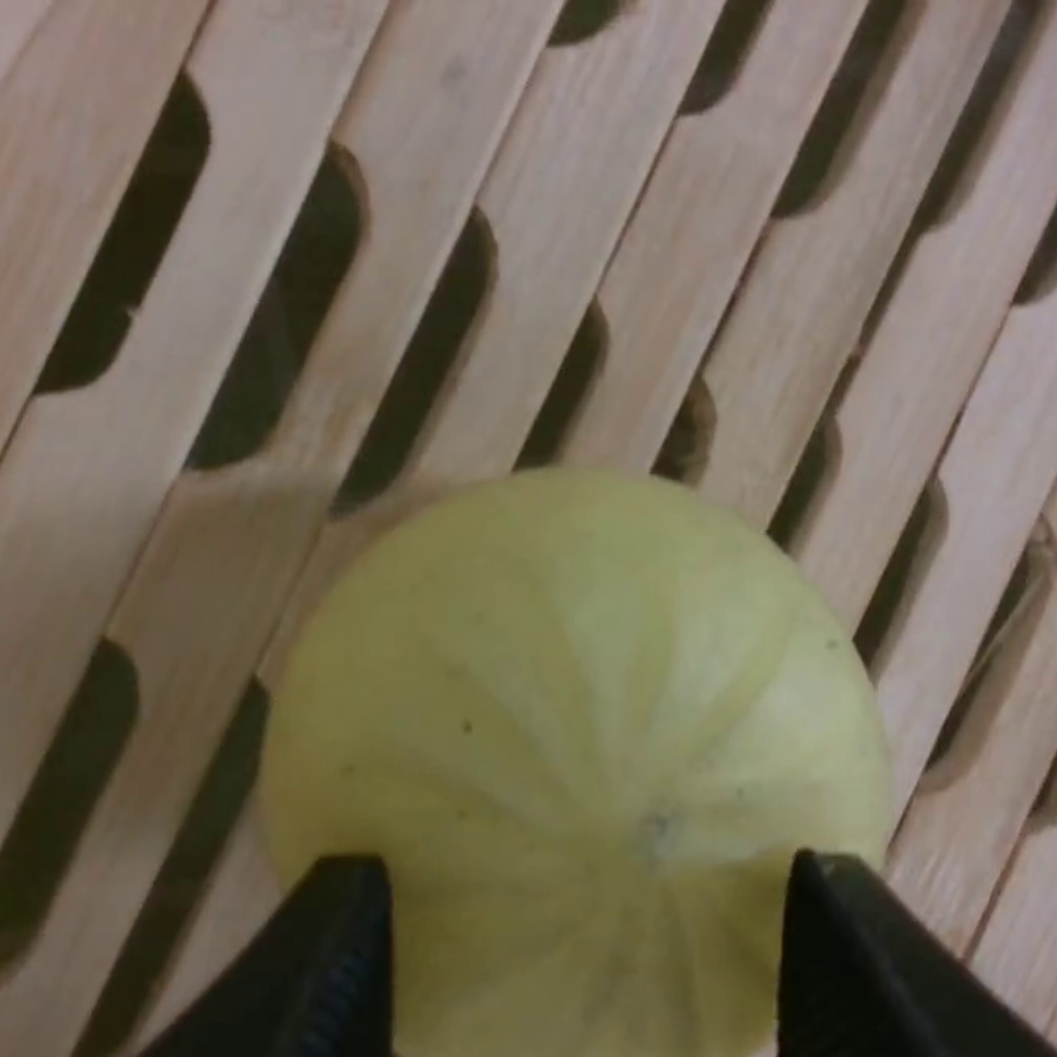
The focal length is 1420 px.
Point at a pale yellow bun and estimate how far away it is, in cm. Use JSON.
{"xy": [575, 743], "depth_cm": 11.5}
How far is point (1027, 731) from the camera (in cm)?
16.0
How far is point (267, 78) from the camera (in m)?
0.126
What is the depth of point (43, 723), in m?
0.126
